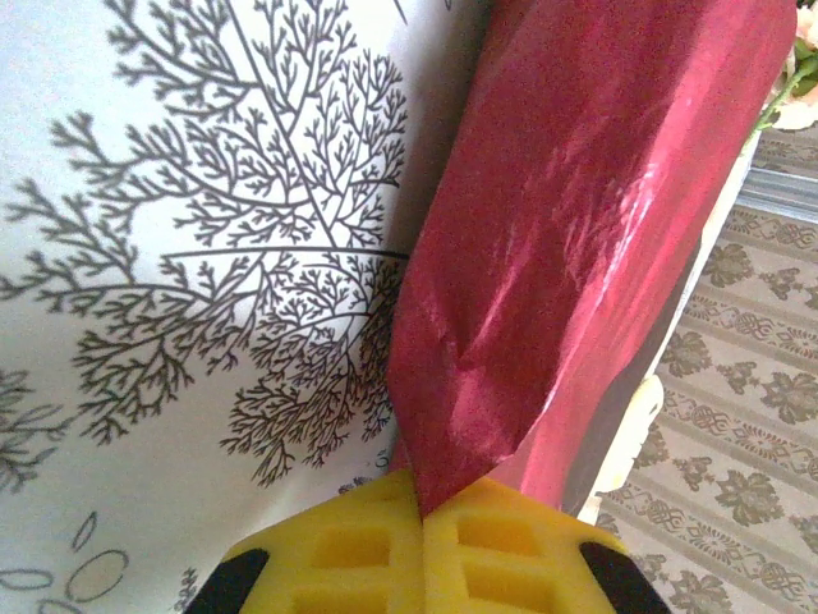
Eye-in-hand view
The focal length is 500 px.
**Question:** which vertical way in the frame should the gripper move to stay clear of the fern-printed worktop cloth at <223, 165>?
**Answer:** down

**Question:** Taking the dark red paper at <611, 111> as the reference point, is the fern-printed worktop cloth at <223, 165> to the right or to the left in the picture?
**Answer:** left

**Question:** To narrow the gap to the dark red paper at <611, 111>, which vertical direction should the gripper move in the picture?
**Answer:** up

